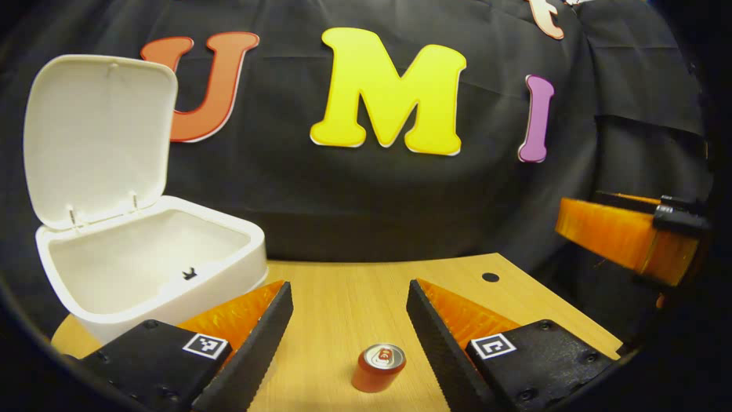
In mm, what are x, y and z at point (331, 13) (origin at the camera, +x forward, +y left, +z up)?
(384, 70, 464)

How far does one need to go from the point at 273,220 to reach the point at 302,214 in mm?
64

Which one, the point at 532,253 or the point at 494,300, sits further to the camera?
the point at 532,253

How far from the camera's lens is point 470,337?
3.25 inches

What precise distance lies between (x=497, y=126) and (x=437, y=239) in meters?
0.369

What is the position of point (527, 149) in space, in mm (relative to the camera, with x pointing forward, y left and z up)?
(578, -451, 164)

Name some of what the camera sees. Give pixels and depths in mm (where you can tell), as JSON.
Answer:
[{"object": "wooden desk", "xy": [342, 286], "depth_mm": 549}, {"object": "bin", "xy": [146, 269]}, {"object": "pop can", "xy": [378, 367], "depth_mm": 249}]

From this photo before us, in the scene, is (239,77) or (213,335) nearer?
(213,335)

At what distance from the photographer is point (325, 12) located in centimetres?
38.0

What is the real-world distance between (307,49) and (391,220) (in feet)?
1.537

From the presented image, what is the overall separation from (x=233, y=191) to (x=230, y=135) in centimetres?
12.7

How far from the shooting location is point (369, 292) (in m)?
0.539

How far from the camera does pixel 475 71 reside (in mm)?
505

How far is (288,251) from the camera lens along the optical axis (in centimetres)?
54.4

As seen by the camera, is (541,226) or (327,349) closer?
(327,349)

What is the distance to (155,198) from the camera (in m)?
0.264

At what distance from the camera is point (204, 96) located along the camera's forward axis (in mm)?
378

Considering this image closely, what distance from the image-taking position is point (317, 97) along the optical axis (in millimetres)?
443
